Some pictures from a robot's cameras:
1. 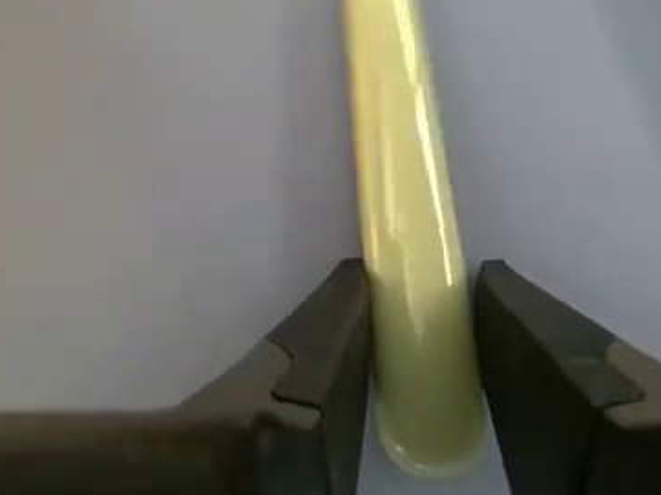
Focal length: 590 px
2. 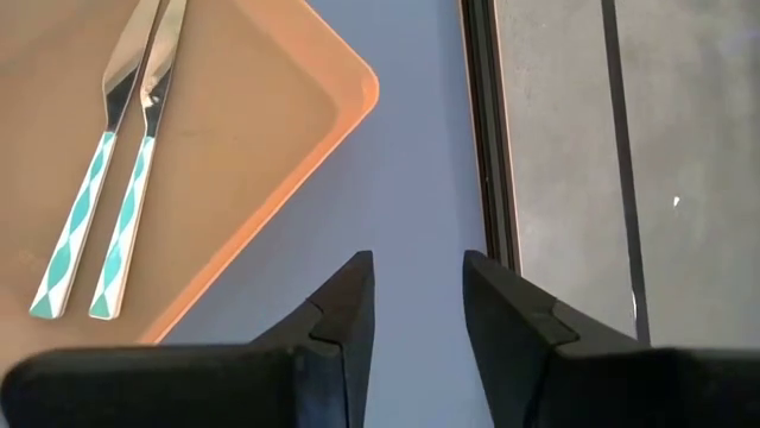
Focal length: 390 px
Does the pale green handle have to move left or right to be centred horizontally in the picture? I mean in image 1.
left
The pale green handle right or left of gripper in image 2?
left
